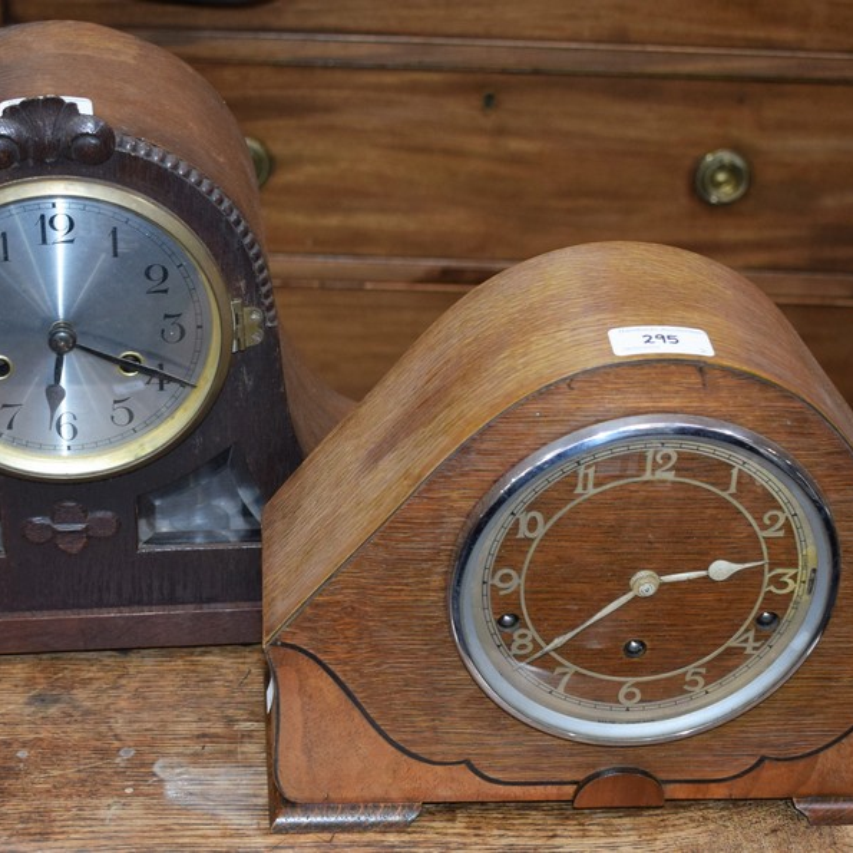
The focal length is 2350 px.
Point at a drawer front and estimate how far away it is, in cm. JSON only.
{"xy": [594, 162], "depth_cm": 157.8}
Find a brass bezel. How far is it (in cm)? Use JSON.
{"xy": [37, 459], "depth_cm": 115.4}
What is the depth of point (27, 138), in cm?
108.3
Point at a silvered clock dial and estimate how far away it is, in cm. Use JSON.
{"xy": [62, 329], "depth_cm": 112.2}
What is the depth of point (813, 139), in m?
1.570
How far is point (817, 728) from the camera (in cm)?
108.8
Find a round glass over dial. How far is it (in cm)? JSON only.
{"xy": [642, 579], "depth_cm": 104.8}
